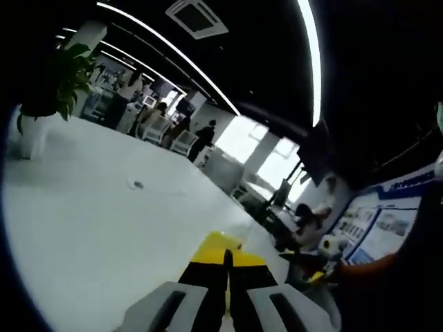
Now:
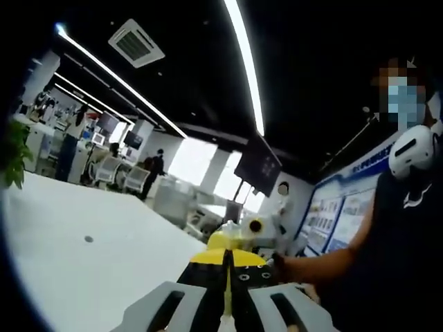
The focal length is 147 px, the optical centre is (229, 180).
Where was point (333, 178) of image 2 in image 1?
[375, 189]
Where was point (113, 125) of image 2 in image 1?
[166, 91]
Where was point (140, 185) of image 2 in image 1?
[187, 149]
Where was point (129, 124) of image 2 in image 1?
[180, 93]
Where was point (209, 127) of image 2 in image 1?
[264, 109]
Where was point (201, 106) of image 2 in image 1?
[260, 87]
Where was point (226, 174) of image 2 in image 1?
[273, 158]
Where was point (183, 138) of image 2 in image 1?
[235, 115]
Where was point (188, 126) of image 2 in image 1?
[242, 104]
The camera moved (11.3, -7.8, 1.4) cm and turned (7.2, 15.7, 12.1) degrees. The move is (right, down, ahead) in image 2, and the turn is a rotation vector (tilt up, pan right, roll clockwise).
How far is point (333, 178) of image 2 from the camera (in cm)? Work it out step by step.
Match in image 1: (375, 189)
Lens distortion: too large to triangulate
Depth by eye ≈ 277.0 cm
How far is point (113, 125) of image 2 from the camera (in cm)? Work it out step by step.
Match in image 1: (166, 91)
Lens distortion: too large to triangulate
Depth by eye ≈ 234.1 cm
